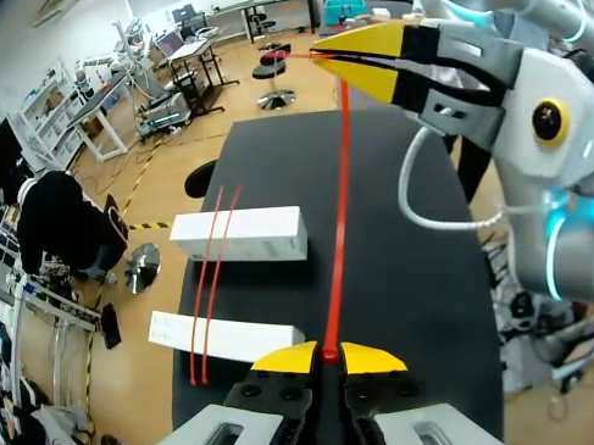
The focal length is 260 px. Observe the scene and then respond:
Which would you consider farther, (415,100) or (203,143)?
(203,143)

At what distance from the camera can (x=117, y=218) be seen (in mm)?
1200

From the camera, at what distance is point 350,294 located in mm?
486

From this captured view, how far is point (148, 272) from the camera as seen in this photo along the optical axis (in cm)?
153.0

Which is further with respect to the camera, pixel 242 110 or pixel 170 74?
pixel 170 74

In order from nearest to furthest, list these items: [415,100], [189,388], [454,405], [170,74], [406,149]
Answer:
[415,100], [454,405], [189,388], [406,149], [170,74]

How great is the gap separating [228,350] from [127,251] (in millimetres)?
1813

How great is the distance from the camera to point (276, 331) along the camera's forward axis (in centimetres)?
36.6

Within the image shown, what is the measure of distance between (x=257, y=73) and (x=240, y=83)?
3.121 feet

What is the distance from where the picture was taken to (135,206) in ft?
6.384

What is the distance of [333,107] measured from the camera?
7.055 ft

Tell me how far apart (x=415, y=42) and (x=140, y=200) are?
235.7 centimetres

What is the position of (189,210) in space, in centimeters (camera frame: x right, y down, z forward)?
(-79.1, -9.4, 178.4)

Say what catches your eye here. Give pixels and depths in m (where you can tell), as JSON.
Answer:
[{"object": "red tape", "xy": [340, 212]}, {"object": "table", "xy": [426, 249], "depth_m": 0.503}]

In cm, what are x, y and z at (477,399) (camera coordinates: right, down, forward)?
(32.7, 33.6, 31.0)

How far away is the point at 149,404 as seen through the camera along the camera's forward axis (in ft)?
3.554

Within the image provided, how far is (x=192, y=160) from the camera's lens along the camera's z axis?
209.1 cm

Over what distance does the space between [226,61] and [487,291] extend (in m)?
4.177
